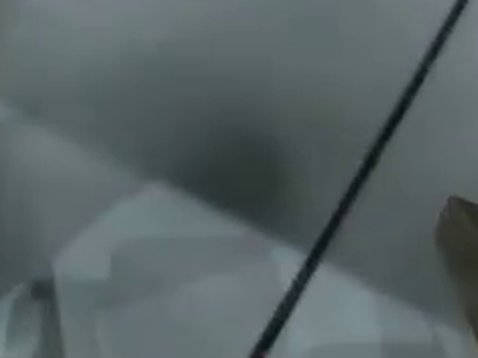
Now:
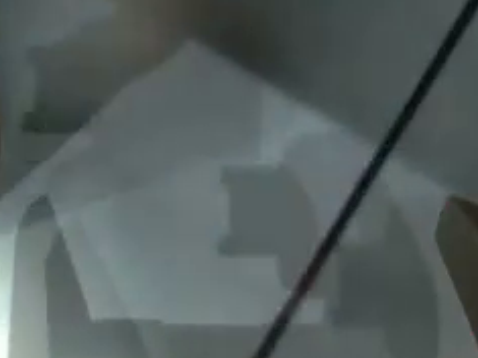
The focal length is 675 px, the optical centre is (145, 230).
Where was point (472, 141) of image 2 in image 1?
[413, 244]
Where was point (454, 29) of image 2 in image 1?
[385, 143]
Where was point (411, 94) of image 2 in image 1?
[346, 202]
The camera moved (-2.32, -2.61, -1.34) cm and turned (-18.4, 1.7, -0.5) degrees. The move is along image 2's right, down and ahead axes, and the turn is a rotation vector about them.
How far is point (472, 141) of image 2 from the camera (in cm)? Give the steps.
Match in image 1: (413, 244)
Lens distortion: small
Corrected for the turn = (413, 244) rotated by (18.4, -1.7, 0.5) degrees = (402, 24)
Parallax in y = 24 - 141 = -117 px
Pixels from centre = 24 - 230 = -206 px
Depth = (focal length · move down - pixels from centre · move ahead) / parallax = (675 · (-2.61) - (-206) · (-1.34)) / (-117) = (-1761.75 - 276.04) / (-117) = -2037.79 / (-117) = 17.4 cm
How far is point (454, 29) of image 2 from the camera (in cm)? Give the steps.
Match in image 1: (385, 143)
Lens distortion: small
Corrected for the turn = (385, 143) rotated by (18.4, -1.7, 0.5) degrees = (387, -91)
Parallax in y = -91 - 29 = -120 px
Pixels from centre = -91 - 230 = -321 px
Depth = (focal length · move down - pixels from centre · move ahead) / parallax = (675 · (-2.61) - (-321) · (-1.34)) / (-120) = (-1761.75 - 430.14) / (-120) = -2191.89 / (-120) = 18.3 cm
